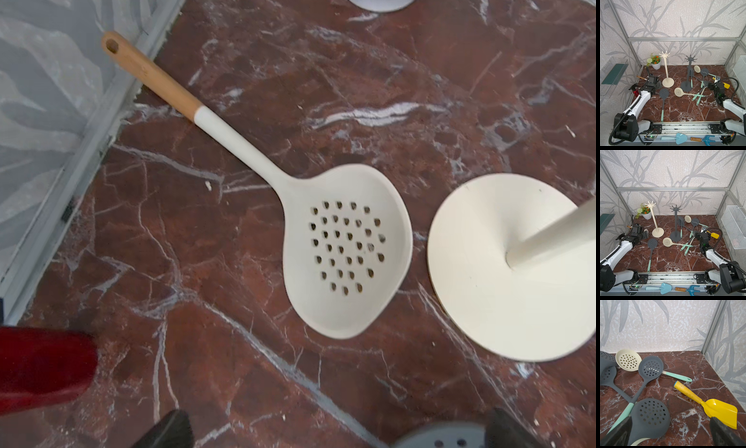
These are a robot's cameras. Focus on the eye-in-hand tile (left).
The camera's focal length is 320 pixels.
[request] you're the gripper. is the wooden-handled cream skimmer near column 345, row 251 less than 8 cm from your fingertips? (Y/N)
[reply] N
